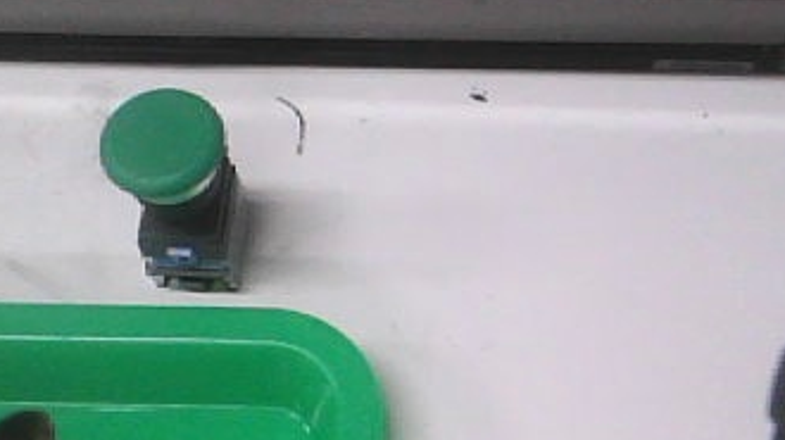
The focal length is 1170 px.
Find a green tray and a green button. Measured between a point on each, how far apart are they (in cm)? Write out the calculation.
Green tray: at (227, 426), depth ≈ 38.1 cm
Green button: at (162, 136), depth ≈ 35.3 cm
Offset across the image ≈ 9.5 cm
Depth offset = 38.1 - 35.3 = 2.8 cm
Straight-line distance = sqrt(offset across the image^2 + depth offset^2) = sqrt(9.5^2 + 2.8^2) = 9.9 cm
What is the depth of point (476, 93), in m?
0.451
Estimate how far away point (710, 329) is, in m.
0.397
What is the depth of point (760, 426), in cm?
37.9
